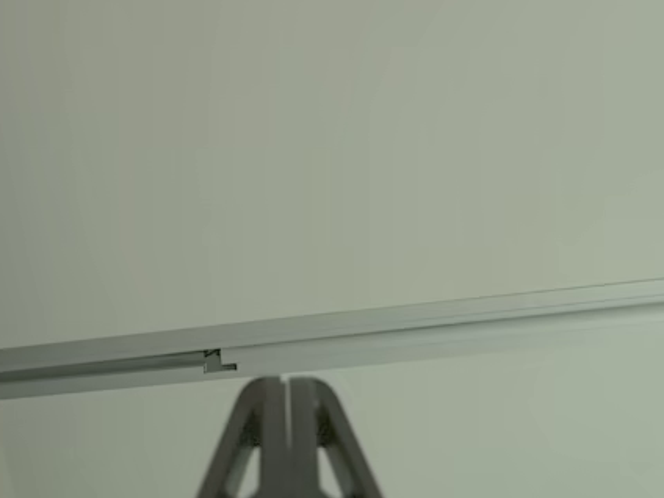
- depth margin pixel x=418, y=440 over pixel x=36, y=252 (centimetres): 12.7
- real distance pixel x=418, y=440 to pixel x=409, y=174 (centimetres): 29.6
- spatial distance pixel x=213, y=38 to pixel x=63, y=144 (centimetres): 15.5
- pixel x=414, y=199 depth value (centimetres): 71.9
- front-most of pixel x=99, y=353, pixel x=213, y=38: pixel x=213, y=38
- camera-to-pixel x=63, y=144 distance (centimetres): 65.9
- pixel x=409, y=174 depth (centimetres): 70.8
